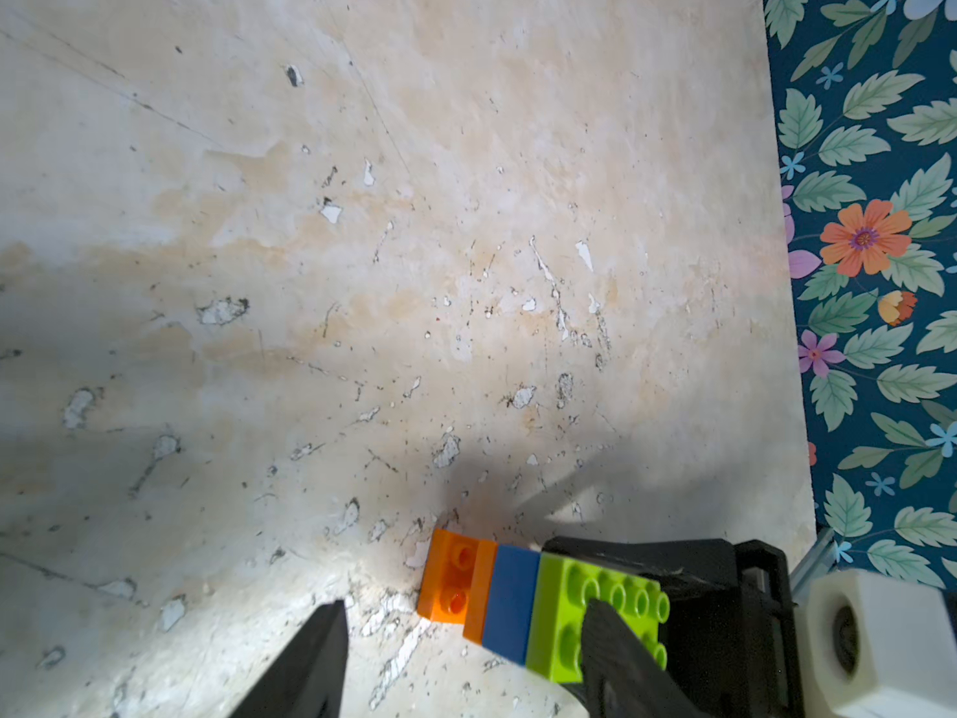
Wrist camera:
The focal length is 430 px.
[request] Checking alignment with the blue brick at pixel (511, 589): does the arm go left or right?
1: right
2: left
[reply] 1: right
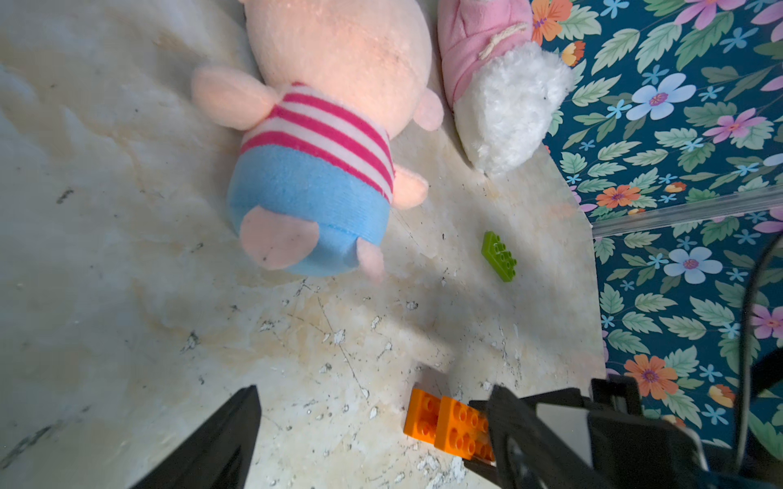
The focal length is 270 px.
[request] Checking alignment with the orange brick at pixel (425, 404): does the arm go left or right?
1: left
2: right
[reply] 2: right
